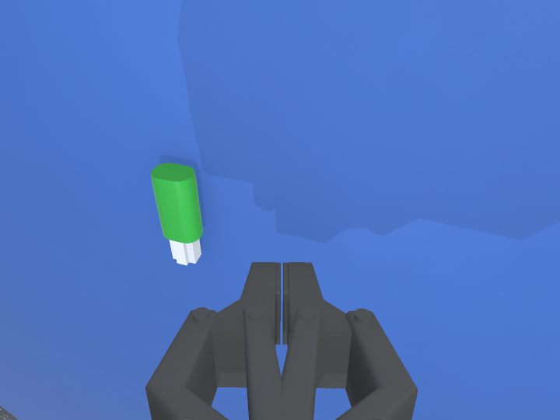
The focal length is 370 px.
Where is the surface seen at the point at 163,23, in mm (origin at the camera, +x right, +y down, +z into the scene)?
(-38, -61, 120)

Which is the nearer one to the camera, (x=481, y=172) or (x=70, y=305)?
(x=481, y=172)

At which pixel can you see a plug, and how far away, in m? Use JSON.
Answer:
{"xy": [179, 210], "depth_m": 0.151}

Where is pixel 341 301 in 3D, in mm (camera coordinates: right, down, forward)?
(30, 44, 177)

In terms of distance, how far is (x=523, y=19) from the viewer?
0.311ft

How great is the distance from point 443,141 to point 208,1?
8.6cm

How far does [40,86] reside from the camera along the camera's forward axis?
148mm

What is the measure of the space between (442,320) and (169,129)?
0.144 metres

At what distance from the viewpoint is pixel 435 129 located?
11.7 centimetres

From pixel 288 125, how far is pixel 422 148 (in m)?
0.046

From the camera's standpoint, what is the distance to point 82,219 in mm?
192

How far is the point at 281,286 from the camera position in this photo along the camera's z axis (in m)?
0.182

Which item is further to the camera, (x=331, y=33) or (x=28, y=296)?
(x=28, y=296)

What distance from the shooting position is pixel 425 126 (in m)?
0.117

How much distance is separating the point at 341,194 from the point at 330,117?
1.23 inches

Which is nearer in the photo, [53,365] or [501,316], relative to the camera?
[501,316]

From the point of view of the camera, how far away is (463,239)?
0.138 m

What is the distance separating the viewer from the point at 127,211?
179 millimetres
